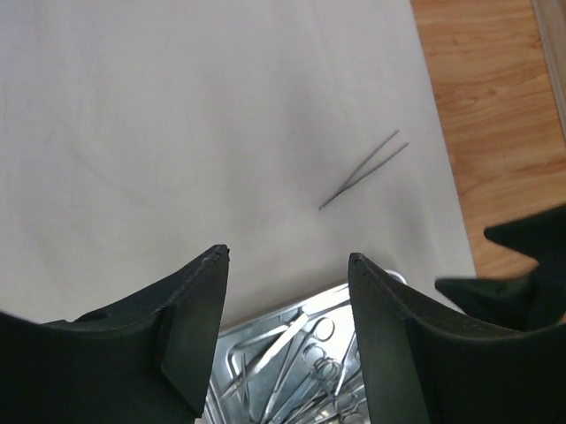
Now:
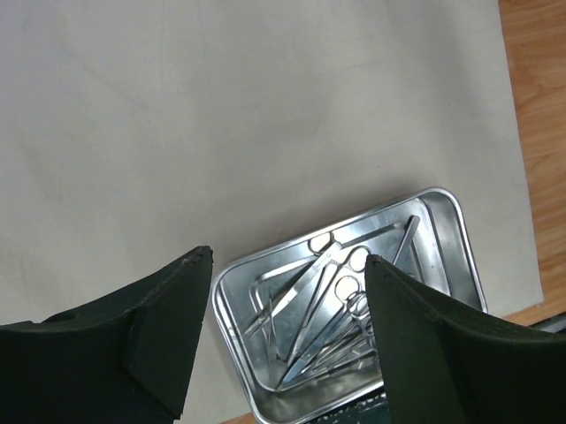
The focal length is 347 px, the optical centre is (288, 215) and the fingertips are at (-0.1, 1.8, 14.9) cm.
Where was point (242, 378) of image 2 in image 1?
out of view
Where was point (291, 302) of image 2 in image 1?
[264, 368]
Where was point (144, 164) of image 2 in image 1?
[138, 250]
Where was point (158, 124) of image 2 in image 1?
[152, 216]
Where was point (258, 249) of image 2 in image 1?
[235, 321]
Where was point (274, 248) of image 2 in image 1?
[249, 320]
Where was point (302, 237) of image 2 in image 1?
[274, 309]
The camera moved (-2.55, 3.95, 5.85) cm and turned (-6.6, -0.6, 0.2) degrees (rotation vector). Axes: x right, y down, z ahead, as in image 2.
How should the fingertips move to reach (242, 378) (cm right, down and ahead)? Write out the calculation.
Match in image 1: out of view, so can't triangulate
Depth by eye ≈ 30.9 cm
Right of the camera ≈ -4.1 cm
Down from the camera ≈ 14.7 cm
Offset = (right, down, depth) - fingertips = (-4.1, 14.7, 30.9) - (-0.1, 1.8, 14.9) = (-4.0, 12.9, 16.0) cm
Would closing now pinch that exact spot? no
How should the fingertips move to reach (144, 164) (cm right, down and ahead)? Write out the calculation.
Match in image 1: (138, 250)
Lens distortion: small
Without the rotation = (138, 250) rotated by (6.6, 0.6, -0.2) degrees = (143, 210)
Disparity in y = 210 - 164 = 46 px
Pixels from centre = 210 - 215 = -5 px
Depth = (focal length · move down - pixels from centre · move ahead) / disparity = (347 · 3.95 - (-5) · 5.85) / 46 = (1370.65 - (-29.25)) / 46 = 1399.9 / 46 = 30.4 cm
Right of the camera = (x - centre x) · depth / focal length = (144 - 288) · 30.4 / 347 = -12.6 cm
Down from the camera = (y - centre y) · depth / focal length = (164 - 215) · 30.4 / 347 = -4.5 cm
Offset = (right, down, depth) - fingertips = (-12.6, -4.5, 30.4) - (-0.1, 1.8, 14.9) = (-12.5, -6.3, 15.5) cm
Would closing now pinch that exact spot? no
